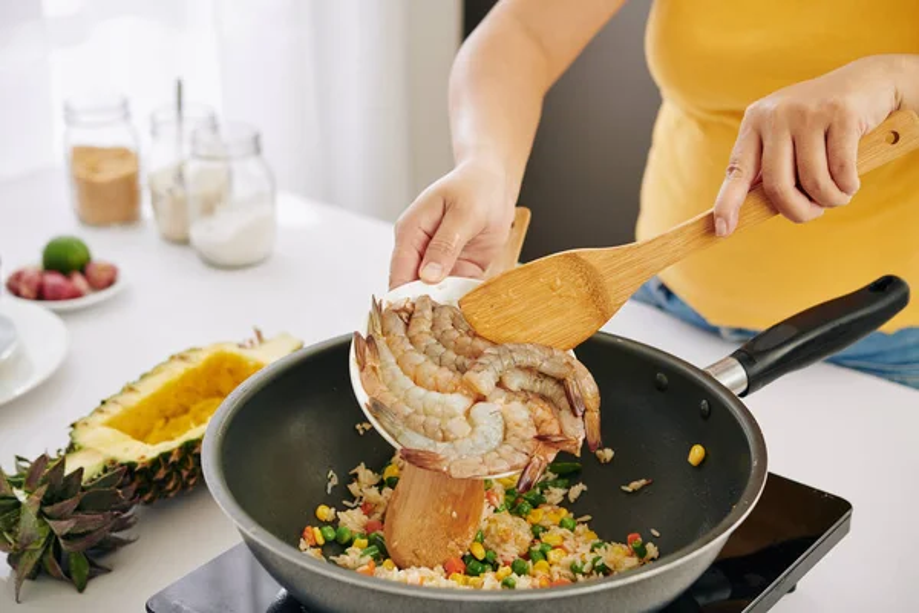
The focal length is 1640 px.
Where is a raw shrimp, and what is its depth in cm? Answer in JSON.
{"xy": [492, 458], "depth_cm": 95.8}
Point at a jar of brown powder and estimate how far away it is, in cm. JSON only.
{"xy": [103, 161], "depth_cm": 157.0}
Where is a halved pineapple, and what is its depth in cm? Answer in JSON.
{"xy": [167, 417], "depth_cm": 116.6}
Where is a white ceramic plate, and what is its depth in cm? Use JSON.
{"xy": [397, 295], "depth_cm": 106.5}
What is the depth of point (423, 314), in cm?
104.1
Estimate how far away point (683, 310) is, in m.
1.386
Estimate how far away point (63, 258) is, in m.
1.405
